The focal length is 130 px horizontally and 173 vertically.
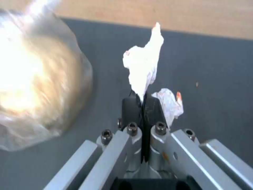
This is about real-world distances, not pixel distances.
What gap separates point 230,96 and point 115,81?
147 millimetres

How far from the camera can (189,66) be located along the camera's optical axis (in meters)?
0.179

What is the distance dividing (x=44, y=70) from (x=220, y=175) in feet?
0.408

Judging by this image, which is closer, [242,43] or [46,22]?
[46,22]

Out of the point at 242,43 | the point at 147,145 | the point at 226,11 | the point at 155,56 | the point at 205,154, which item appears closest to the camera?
the point at 205,154

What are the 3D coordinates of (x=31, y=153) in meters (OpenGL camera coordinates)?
(-0.085, -0.039, -0.113)

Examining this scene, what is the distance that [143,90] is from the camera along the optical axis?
11.8 centimetres

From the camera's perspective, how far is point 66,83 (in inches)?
4.39

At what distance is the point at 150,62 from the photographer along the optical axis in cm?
12.0

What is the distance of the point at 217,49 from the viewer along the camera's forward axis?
20.2 centimetres

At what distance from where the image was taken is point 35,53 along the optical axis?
10.1cm

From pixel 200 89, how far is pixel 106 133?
0.131 meters

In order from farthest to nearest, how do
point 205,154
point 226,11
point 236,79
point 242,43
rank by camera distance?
1. point 226,11
2. point 242,43
3. point 236,79
4. point 205,154

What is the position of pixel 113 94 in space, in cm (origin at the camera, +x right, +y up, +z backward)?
(-1.5, 0.0, -14.8)

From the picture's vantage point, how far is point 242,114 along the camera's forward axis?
15.1 cm

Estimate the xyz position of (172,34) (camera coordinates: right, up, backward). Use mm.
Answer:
(75, 74, -209)

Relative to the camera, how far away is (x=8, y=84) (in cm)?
9.5

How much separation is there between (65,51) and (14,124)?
2.33 inches

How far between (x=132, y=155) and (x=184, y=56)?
148 millimetres

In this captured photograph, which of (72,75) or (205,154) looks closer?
(205,154)

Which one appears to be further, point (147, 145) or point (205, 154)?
point (147, 145)

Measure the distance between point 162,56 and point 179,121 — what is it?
7.8cm

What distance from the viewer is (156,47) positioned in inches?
4.88
